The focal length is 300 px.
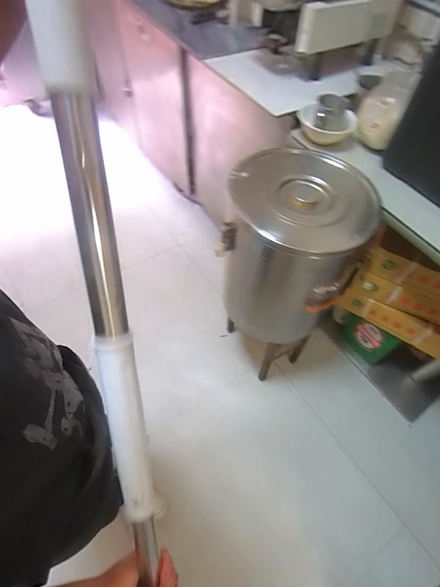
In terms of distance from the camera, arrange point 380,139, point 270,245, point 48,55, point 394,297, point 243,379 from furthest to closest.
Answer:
point 243,379
point 394,297
point 380,139
point 270,245
point 48,55

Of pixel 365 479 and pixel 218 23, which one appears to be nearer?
pixel 365 479

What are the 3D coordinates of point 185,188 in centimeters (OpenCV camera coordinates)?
(-18.7, -57.9, 186.1)

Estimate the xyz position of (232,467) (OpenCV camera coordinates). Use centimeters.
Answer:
(5.3, 69.0, 109.9)

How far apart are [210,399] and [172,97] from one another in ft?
4.473

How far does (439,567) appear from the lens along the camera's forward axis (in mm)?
878

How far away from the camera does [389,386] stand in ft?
4.462

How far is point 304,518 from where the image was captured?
3.166 feet

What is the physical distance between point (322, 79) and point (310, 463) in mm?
1352

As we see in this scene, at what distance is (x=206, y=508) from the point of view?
3.307 ft

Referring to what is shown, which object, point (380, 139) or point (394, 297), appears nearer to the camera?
point (380, 139)

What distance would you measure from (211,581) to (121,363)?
1080mm

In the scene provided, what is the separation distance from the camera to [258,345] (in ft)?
4.404

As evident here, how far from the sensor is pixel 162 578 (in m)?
0.301

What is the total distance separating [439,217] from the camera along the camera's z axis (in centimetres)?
81.8

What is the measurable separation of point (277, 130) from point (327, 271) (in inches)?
22.62

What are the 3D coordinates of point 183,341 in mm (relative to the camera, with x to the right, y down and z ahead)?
(-160, 233, 1371)

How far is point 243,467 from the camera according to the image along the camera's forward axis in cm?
109.5

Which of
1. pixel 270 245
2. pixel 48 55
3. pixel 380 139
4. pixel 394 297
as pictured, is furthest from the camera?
pixel 394 297

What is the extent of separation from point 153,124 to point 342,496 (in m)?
1.980

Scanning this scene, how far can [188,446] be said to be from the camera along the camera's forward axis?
1149 mm

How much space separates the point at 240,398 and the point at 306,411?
28.4 centimetres
